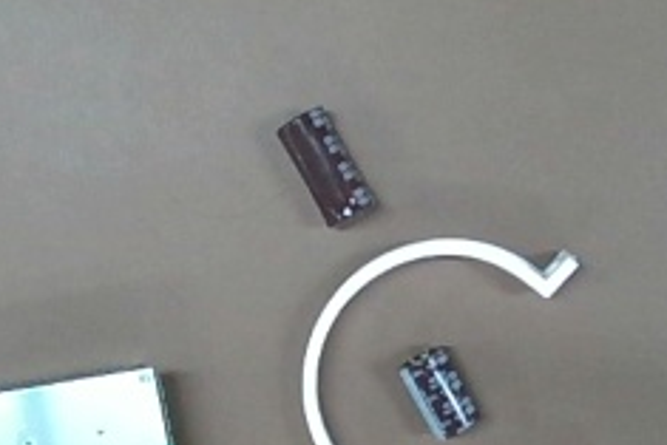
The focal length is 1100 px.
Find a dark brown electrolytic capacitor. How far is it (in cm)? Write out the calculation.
Pixel: (310, 140)
Endpoints: (298, 115), (357, 219)
Size in pixels = sqrt((357 - 298)^2 + (219 - 115)^2) = 120 px
True size ≈ 6.4 cm
Depth = focal length * true size / size in pixels = 1100 * 6.4 / 120 = 58.7 cm
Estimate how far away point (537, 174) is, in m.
0.617
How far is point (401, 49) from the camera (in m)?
0.610
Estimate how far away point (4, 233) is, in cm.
63.7
